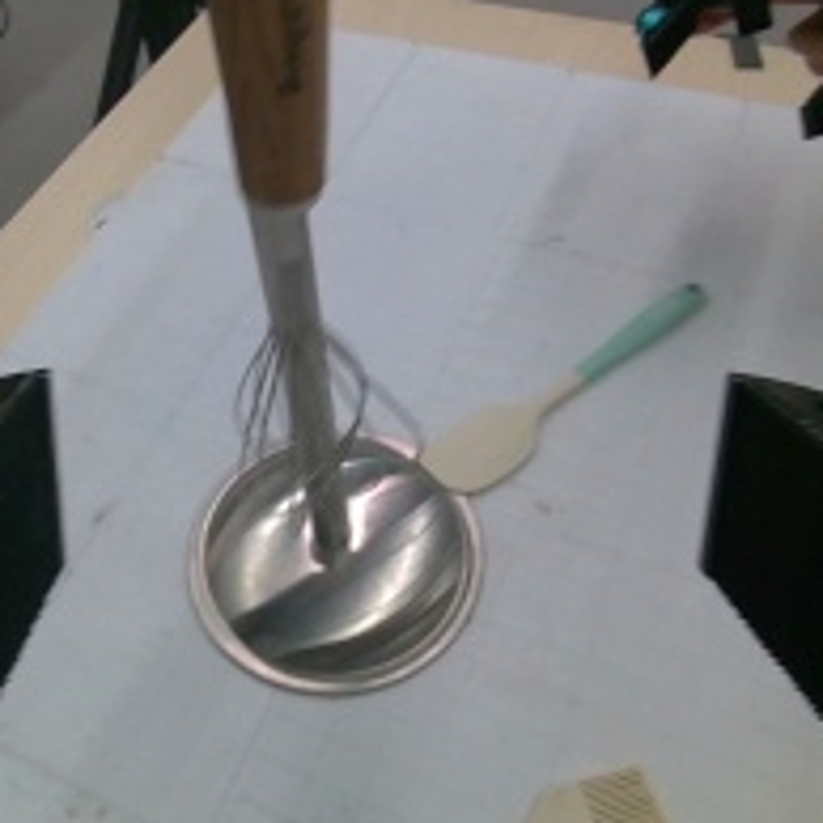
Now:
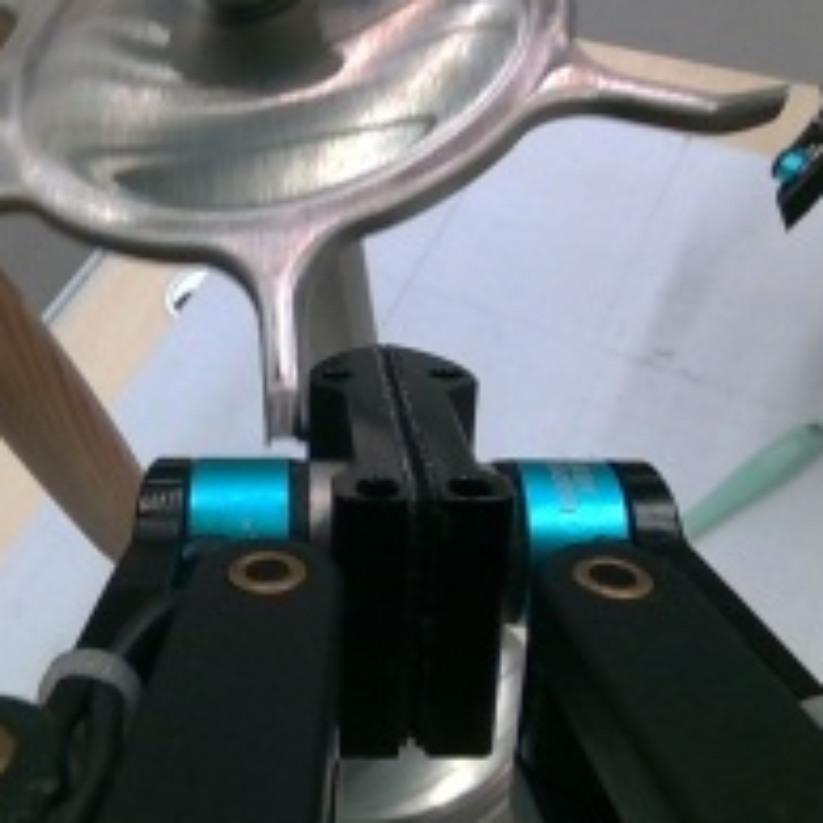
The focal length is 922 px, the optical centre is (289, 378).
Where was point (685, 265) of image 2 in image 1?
[571, 168]
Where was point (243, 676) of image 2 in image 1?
on the gripper
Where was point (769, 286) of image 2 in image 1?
[647, 181]
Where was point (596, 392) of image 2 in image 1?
[494, 272]
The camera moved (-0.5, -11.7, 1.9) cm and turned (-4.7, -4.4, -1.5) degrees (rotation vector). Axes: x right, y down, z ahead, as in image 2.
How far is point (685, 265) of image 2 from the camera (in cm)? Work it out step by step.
In image 1: (571, 168)
Lens distortion: small
Corrected for the turn = (571, 168) rotated by (4.7, 4.4, 1.5) degrees = (665, 89)
Parallax in y = 89 - 265 = -176 px
Pixels from centre = 89 - 378 = -289 px
Depth = (focal length * move down - pixels from centre * move ahead) / parallax = (922 * (-11.7) - (-289) * 1.9) / (-176) = (-10787.4 - (-549.1)) / (-176) = -10238.3 / (-176) = 58.2 cm
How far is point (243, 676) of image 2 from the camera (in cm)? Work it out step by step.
In image 1: it moves with the camera, so can't triangulate
Depth by eye: about 5.9 cm
